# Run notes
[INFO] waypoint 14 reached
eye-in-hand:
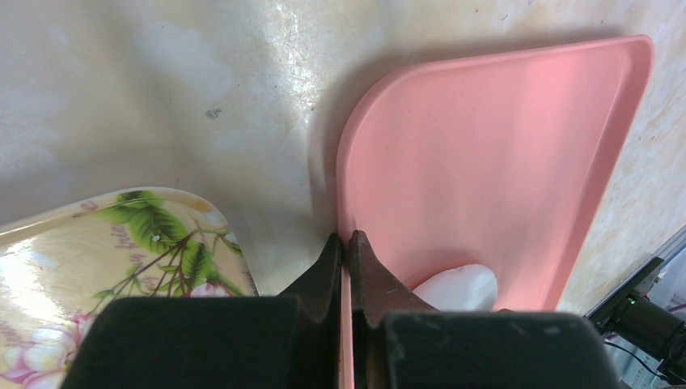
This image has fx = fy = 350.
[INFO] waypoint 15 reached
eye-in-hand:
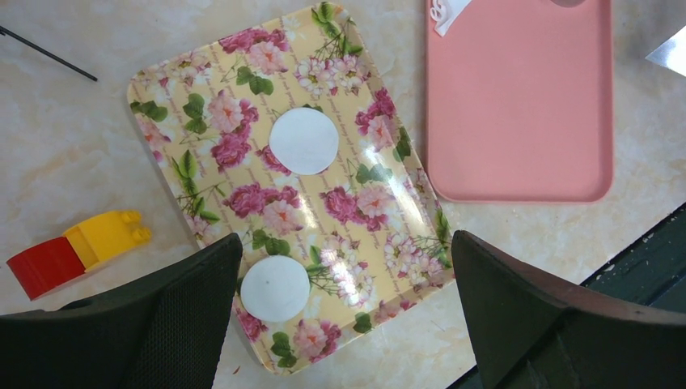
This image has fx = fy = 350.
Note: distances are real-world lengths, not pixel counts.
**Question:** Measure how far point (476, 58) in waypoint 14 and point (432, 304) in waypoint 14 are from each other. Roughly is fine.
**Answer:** around 13 cm

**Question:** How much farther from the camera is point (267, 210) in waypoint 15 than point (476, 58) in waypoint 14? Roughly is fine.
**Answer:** 18 cm

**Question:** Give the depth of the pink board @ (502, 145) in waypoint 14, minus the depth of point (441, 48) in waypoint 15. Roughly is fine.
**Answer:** -18 cm

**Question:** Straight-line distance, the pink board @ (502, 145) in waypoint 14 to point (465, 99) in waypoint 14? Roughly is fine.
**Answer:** around 5 cm

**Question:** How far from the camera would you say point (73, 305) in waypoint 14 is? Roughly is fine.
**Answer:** around 10 cm

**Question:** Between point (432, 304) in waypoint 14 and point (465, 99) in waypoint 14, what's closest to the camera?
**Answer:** point (465, 99) in waypoint 14

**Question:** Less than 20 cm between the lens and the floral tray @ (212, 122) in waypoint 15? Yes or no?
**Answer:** no

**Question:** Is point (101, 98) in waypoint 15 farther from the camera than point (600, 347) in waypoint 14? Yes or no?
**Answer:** yes

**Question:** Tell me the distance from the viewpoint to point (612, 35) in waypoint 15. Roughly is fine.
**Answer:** around 39 cm

